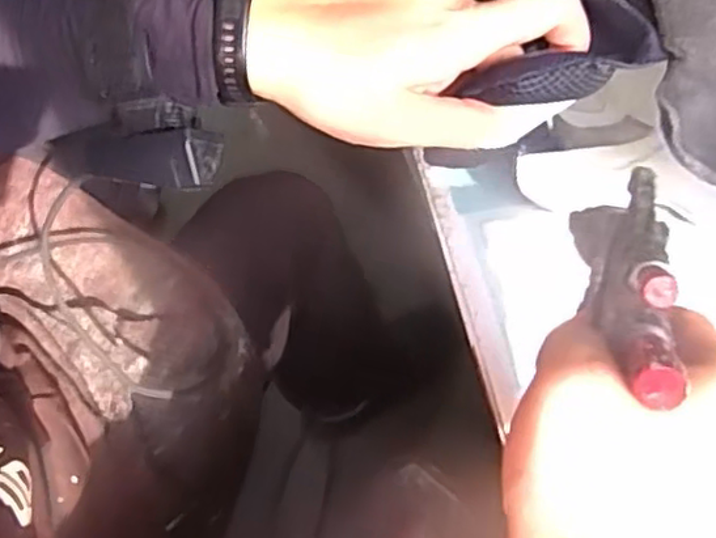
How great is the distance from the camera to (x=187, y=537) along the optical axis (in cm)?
57.0

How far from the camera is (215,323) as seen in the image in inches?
25.02

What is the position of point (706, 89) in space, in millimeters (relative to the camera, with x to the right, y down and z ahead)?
(142, -78, 356)

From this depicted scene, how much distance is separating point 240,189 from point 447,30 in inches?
17.63

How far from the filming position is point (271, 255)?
73.3cm

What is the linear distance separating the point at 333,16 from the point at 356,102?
0.041m

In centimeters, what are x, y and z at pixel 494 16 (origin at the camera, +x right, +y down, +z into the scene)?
(5.6, -10.9, 33.8)

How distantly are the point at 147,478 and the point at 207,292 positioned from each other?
15.7 cm

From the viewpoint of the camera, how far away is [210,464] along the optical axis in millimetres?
605

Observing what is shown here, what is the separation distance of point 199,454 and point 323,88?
358 mm

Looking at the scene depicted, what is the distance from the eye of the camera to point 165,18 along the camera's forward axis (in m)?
0.343

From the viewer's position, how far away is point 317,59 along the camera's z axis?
343 mm

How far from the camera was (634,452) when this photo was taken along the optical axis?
17.18 inches

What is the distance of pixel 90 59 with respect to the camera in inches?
13.60

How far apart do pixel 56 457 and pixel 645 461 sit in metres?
0.349

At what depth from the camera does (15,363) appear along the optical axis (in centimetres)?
52.7

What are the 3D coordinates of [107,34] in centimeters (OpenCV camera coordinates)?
(-12.0, -11.3, 34.7)
